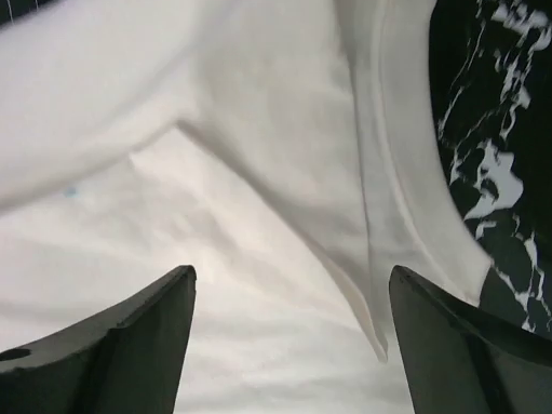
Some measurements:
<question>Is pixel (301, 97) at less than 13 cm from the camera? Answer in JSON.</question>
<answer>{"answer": false}</answer>
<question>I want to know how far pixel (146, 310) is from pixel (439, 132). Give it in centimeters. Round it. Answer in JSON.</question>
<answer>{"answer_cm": 18}</answer>
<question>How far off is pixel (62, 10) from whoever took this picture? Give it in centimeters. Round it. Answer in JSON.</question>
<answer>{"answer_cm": 24}</answer>
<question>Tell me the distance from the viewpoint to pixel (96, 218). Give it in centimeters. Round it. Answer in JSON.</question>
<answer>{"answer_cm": 27}</answer>
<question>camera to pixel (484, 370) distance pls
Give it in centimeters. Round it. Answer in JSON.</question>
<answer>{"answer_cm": 7}</answer>
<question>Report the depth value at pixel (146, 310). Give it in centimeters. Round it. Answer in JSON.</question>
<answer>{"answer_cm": 10}</answer>
